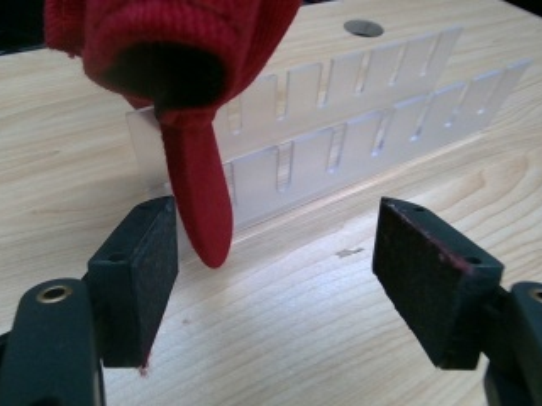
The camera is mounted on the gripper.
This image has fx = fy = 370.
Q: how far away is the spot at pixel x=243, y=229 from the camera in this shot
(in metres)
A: 0.284
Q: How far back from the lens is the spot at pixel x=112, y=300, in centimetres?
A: 7.2
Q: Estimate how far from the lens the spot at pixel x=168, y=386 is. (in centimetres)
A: 21.2
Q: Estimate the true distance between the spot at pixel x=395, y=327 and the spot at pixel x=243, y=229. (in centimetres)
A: 12.5
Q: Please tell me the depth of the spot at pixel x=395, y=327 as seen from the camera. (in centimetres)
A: 24.2
